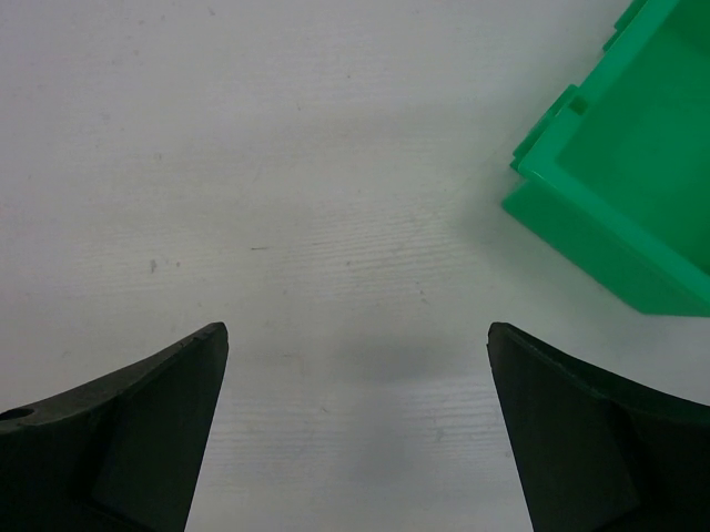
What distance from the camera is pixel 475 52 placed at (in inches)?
9.84

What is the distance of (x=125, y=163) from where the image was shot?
0.252m

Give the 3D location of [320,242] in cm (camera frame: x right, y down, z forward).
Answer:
(-2.5, -1.7, 24.5)

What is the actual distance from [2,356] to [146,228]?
0.110 m

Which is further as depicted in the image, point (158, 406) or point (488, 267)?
point (488, 267)

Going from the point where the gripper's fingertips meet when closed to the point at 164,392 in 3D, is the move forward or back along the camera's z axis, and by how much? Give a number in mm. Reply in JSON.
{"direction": "back", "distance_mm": 47}

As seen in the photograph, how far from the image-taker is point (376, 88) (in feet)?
0.822

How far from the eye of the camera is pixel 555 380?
99mm

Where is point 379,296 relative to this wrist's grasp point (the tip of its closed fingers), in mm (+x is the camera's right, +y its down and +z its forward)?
(10, -5, 92)

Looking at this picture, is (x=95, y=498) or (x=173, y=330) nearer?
(x=95, y=498)

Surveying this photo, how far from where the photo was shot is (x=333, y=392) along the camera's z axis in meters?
0.239

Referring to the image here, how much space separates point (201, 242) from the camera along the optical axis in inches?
9.73

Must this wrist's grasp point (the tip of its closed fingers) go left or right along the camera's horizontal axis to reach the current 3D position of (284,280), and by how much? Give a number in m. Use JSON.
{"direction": "left", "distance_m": 0.043}

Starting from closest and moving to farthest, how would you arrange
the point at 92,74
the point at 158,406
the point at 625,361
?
1. the point at 158,406
2. the point at 625,361
3. the point at 92,74

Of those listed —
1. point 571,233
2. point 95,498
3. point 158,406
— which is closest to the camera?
point 95,498

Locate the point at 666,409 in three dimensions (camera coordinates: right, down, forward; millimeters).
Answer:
(51, 23, 73)

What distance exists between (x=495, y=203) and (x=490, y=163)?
23mm

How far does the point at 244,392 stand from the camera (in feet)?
0.789

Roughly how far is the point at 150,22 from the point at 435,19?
0.170 m

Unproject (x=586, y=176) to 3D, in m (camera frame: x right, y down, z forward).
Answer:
(0.124, -0.054, 0.242)

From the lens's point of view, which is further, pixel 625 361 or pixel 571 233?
pixel 625 361

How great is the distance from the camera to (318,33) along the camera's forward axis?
25.4 cm

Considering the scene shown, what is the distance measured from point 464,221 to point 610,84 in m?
0.095

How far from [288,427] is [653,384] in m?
0.200

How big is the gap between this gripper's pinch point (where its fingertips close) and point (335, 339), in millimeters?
95

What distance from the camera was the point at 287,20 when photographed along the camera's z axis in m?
0.255

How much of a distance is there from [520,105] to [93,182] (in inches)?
9.86
